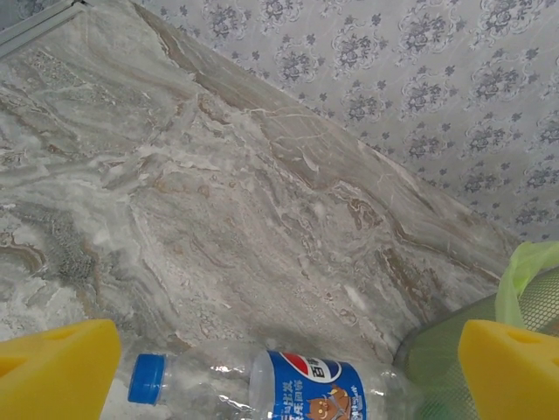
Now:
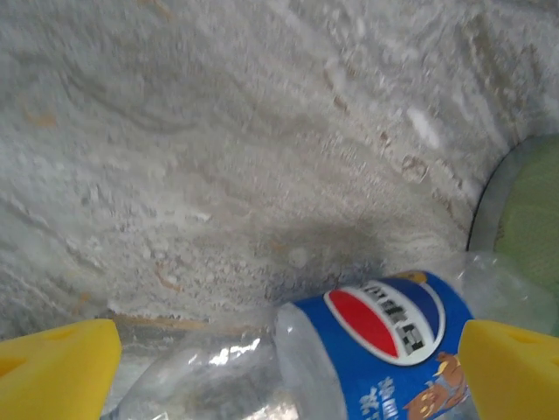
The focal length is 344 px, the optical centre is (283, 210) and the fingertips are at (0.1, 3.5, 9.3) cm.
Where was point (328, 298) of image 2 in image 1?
[281, 353]
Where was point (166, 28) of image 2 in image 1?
[231, 230]
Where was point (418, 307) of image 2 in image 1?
[326, 364]
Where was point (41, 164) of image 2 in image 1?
[172, 267]
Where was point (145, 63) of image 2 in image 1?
[220, 240]
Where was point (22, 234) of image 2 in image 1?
[156, 289]
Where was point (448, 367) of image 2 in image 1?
[337, 393]
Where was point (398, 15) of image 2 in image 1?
[340, 241]
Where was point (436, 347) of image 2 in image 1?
[331, 381]
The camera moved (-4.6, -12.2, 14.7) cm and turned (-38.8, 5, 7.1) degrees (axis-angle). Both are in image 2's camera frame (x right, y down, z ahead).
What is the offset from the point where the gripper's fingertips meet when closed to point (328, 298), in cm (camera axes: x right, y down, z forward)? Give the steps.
Match in image 1: (281, 353)
Lens distortion: small
With the camera's turn undone = (281, 353) rotated by (38.8, -5, -7.1) degrees = (253, 112)
Shift in y = 112 - 298 = -186 px
Pixels from centre = 112 - 210 = -98 px
Depth = (focal length * move down - pixels from centre * move ahead) / shift = (344 * (-12.2) - (-98) * 14.7) / (-186) = (-4196.8 - (-1440.6)) / (-186) = -2756.2 / (-186) = 14.8 cm
Right of the camera = (x - centre x) * depth / focal length = (328 - 283) * 14.8 / 344 = 1.9 cm
Down from the camera = (y - centre y) * depth / focal length = (298 - 210) * 14.8 / 344 = 3.8 cm
Offset = (right, down, depth) - fingertips = (1.9, 3.8, 14.8) - (0.1, 3.5, 9.3) = (1.8, 0.3, 5.5) cm
Between the fingers? no
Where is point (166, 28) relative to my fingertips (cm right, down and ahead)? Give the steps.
Match in image 1: (231, 230)
Lens distortion: small
With the camera's turn undone = (231, 230) rotated by (38.8, -5, -7.1) degrees = (170, -26)
Shift in y = -26 - 28 = -54 px
Pixels from centre = -26 - 210 = -236 px
Depth = (focal length * move down - pixels from centre * move ahead) / shift = (344 * (-12.2) - (-236) * 14.7) / (-54) = (-4196.8 - (-3469.2)) / (-54) = -727.6 / (-54) = 13.5 cm
Right of the camera = (x - centre x) * depth / focal length = (166 - 283) * 13.5 / 344 = -4.6 cm
Down from the camera = (y - centre y) * depth / focal length = (28 - 210) * 13.5 / 344 = -7.1 cm
Offset = (right, down, depth) - fingertips = (-4.6, -7.1, 13.5) - (0.1, 3.5, 9.3) = (-4.7, -10.6, 4.2) cm
Between the fingers? no
